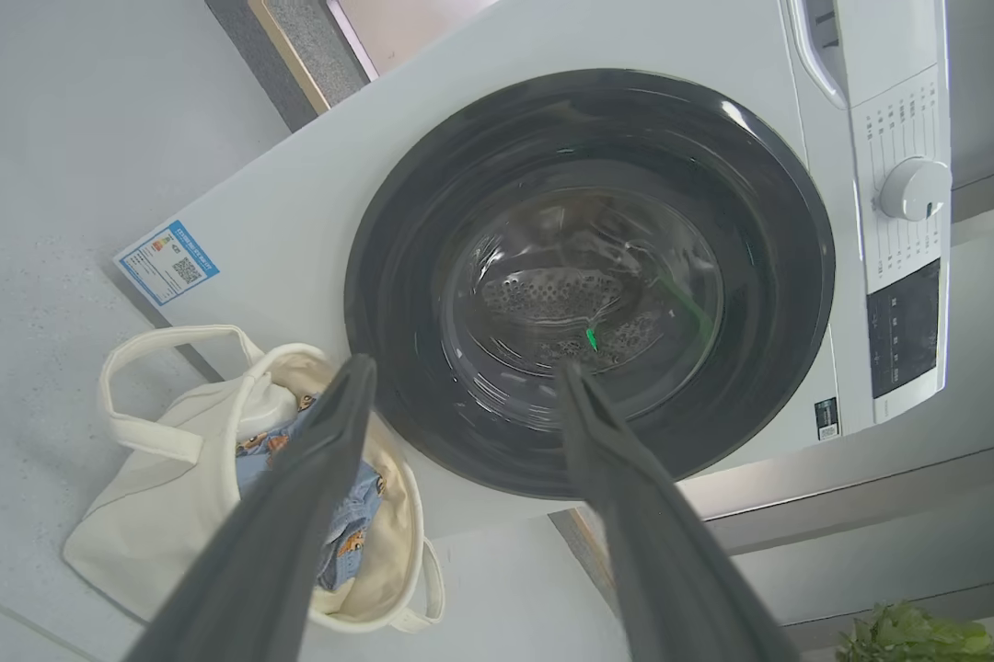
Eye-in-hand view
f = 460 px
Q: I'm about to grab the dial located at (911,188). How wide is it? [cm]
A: Looks like 6.2 cm.
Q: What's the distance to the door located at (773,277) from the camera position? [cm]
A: Maybe 44.4 cm.
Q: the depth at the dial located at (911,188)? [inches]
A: It's about 15.4 in away.
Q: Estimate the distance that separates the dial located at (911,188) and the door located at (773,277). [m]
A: About 0.135 m, straight-line.
